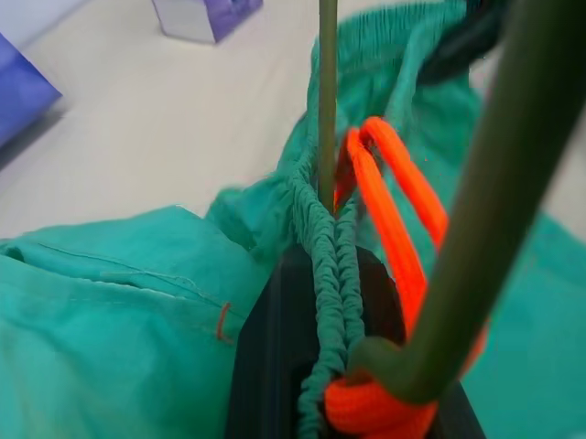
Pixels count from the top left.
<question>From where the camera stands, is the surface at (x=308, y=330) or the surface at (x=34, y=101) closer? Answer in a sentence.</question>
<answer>From the camera's viewpoint, the closer of the surface at (x=308, y=330) and the surface at (x=34, y=101) is the surface at (x=308, y=330).</answer>
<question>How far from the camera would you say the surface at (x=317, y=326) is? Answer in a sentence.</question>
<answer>The surface at (x=317, y=326) sits 61 mm from the camera.</answer>
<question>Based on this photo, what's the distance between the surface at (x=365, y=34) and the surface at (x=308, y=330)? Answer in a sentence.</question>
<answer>distance from the surface at (x=365, y=34) to the surface at (x=308, y=330) is roughly 120 mm</answer>
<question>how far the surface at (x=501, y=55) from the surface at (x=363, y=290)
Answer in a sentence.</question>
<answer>Taking depth into account, the surface at (x=501, y=55) and the surface at (x=363, y=290) are 41 mm apart.</answer>
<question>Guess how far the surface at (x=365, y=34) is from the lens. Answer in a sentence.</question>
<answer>By my estimate, the surface at (x=365, y=34) is 136 mm from the camera.</answer>
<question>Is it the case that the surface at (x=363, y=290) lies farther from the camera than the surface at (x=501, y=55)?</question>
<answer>yes</answer>
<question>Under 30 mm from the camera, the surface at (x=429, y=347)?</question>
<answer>no</answer>
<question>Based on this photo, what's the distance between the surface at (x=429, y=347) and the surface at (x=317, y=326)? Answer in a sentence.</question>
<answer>Measured in 3D, the distance from the surface at (x=429, y=347) to the surface at (x=317, y=326) is 18 mm.</answer>
